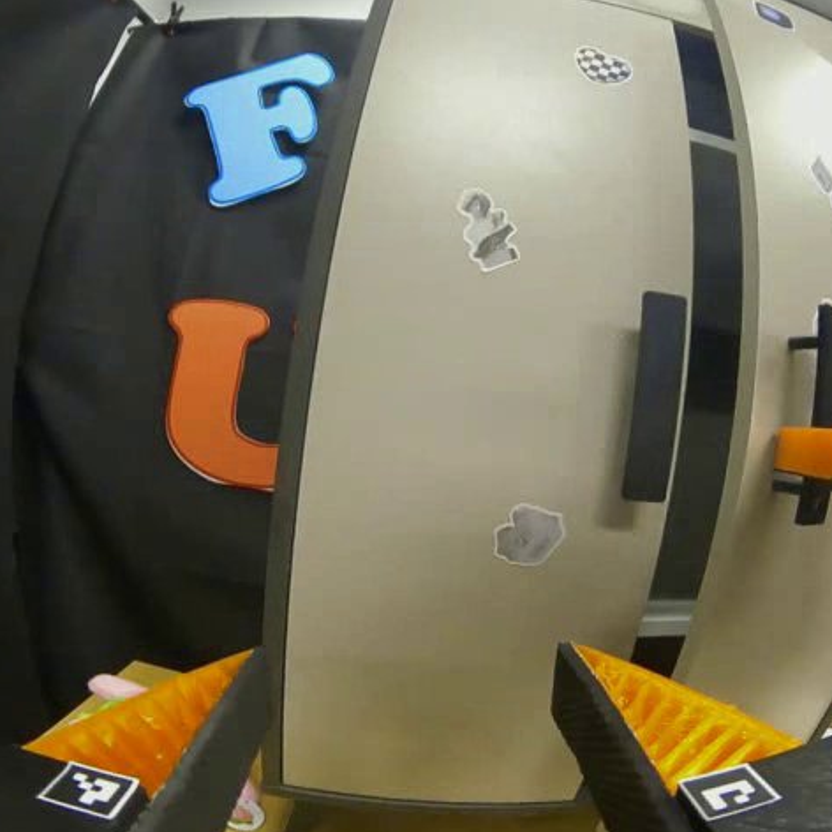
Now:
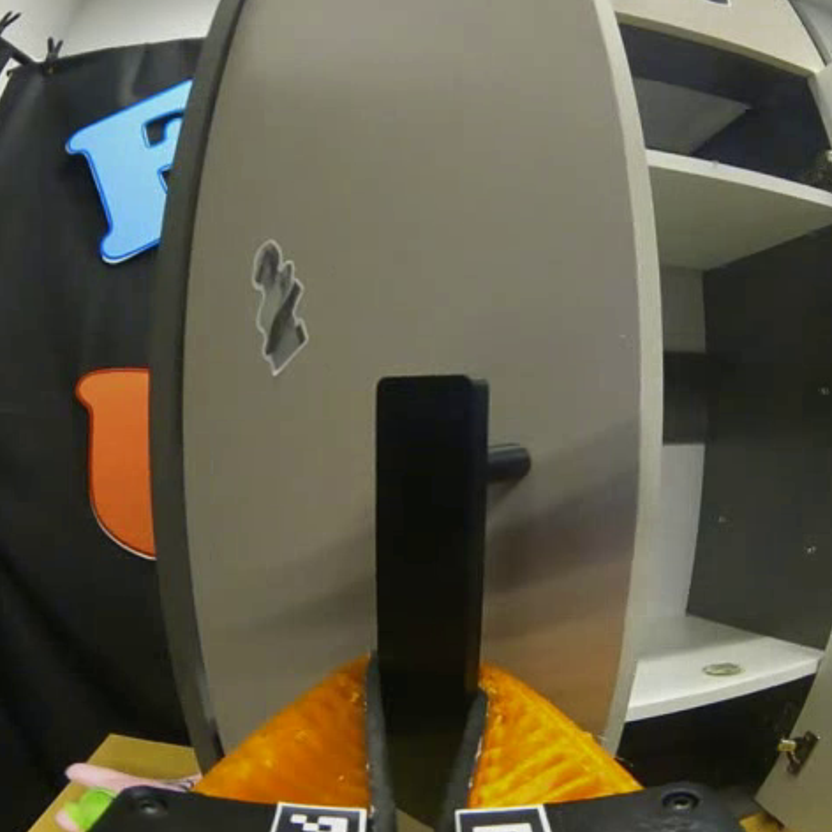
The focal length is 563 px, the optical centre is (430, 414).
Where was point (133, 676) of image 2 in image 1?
[170, 600]
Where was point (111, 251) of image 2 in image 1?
[220, 195]
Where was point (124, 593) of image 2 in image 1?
[183, 516]
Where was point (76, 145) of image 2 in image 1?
[194, 99]
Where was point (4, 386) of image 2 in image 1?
[99, 307]
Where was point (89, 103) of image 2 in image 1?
[207, 64]
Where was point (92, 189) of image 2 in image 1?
[207, 140]
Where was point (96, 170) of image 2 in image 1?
[211, 123]
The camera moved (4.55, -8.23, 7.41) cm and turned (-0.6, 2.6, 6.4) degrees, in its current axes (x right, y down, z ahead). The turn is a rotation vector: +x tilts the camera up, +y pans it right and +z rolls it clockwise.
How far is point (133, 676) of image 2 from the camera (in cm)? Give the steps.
Match in image 1: (170, 600)
Lens distortion: too large to triangulate
Depth ≈ 61.6 cm
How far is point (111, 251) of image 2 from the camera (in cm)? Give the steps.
Match in image 1: (220, 195)
Lens distortion: too large to triangulate
Depth ≈ 63.0 cm
